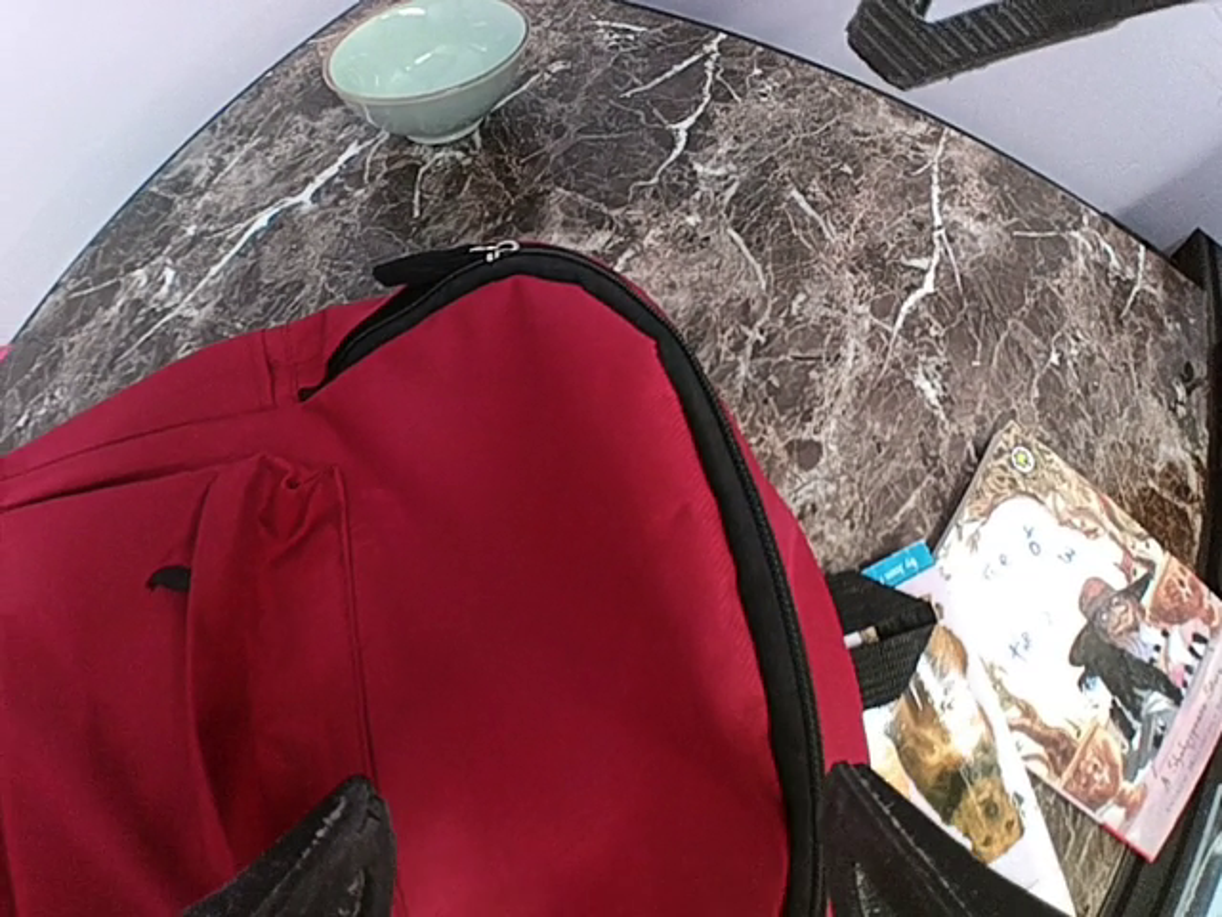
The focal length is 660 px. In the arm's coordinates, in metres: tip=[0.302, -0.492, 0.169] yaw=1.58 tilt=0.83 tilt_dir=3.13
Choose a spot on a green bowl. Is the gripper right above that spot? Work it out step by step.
Green bowl: pixel (422, 67)
Where the gripper would land: (606, 777)
Error right in the image ≈ -0.102 m
Error up in the image ≈ 0.372 m
Image right, in the arm's axes = (cos(yaw), sin(yaw)) = (cos(1.58), sin(1.58)) = (-0.009, 1.000)
Image up, in the arm's axes = (-sin(yaw), cos(yaw)) = (-1.000, -0.009)
Move = error right × image right + error up × image up = -0.102 × (-0.009, 1.000) + 0.372 × (-1.000, -0.009) = (-0.371, -0.105) m
Target = tip + move = (0.302, -0.492) + (-0.371, -0.105) = (-0.069, -0.597) m
Length of the move = √((-0.371)² + (-0.105)²) = 0.386 m
Lined up (within 0.02 m)? 0.386 ≥ 0.02, so no
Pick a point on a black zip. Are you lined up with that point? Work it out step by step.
Black zip: pixel (443, 277)
Where the gripper would land: (606, 777)
Error right in the image ≈ -0.052 m
Error up in the image ≈ 0.156 m
Image right, in the arm's axes = (cos(yaw), sin(yaw)) = (cos(1.58), sin(1.58)) = (-0.009, 1.000)
Image up, in the arm's axes = (-sin(yaw), cos(yaw)) = (-1.000, -0.009)
Move = error right × image right + error up × image up = -0.052 × (-0.009, 1.000) + 0.156 × (-1.000, -0.009) = (-0.156, -0.053) m
Target = tip + move = (0.302, -0.492) + (-0.156, -0.053) = (0.146, -0.545) m
Length of the move = √((-0.156)² + (-0.053)²) = 0.165 m
Lined up (within 0.02 m)? 0.165 ≥ 0.02, so no
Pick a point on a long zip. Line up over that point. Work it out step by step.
Long zip: pixel (482, 256)
Where the gripper would land: (606, 777)
Error right in the image ≈ -0.037 m
Error up in the image ≈ 0.154 m
Image right, in the arm's axes = (cos(yaw), sin(yaw)) = (cos(1.58), sin(1.58)) = (-0.009, 1.000)
Image up, in the arm's axes = (-sin(yaw), cos(yaw)) = (-1.000, -0.009)
Move = error right × image right + error up × image up = -0.037 × (-0.009, 1.000) + 0.154 × (-1.000, -0.009) = (-0.154, -0.038) m
Target = tip + move = (0.302, -0.492) + (-0.154, -0.038) = (0.148, -0.530) m
Length of the move = √((-0.154)² + (-0.038)²) = 0.159 m
Lined up to begin with (within 0.02 m)? 0.159 ≥ 0.02, so no
